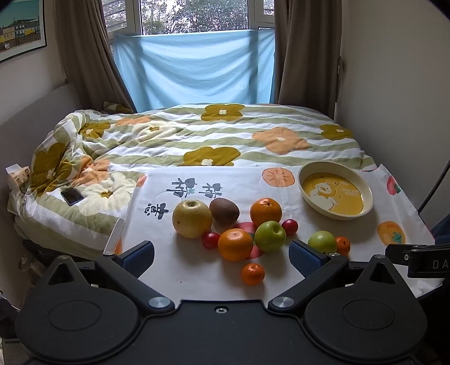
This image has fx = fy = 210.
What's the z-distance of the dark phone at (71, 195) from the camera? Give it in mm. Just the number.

759

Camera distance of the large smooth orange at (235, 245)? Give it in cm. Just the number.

32

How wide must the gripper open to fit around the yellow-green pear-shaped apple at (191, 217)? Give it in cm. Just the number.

7

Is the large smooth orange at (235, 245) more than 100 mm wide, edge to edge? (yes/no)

no

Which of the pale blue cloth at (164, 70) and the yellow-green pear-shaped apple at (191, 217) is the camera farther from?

pale blue cloth

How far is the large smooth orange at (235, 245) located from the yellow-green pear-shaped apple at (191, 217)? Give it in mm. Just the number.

89

